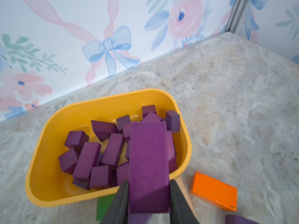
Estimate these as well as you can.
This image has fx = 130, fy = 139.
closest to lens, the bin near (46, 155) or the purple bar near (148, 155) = purple bar
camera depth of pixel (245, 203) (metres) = 0.194
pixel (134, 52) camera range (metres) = 0.413
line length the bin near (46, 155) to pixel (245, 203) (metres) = 0.330
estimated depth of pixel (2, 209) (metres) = 0.214
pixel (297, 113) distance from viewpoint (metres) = 0.274
